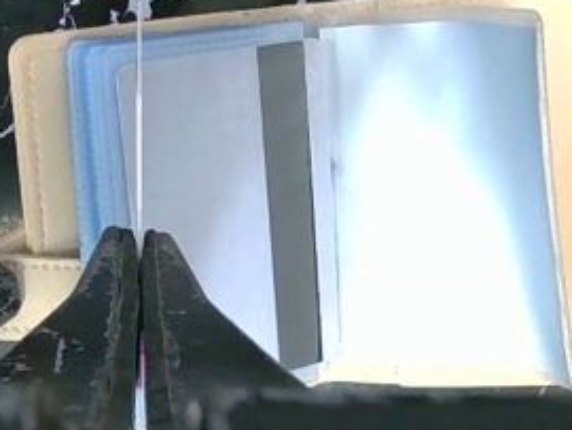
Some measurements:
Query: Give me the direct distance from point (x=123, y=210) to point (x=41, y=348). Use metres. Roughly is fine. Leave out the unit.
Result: 0.10
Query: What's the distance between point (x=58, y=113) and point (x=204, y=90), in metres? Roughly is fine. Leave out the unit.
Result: 0.04
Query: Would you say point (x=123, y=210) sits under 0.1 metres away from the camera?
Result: No
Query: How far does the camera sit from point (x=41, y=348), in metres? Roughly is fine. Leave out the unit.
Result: 0.09
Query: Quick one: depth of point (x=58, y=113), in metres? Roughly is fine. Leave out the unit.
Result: 0.18
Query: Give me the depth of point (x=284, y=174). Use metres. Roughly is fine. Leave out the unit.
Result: 0.21
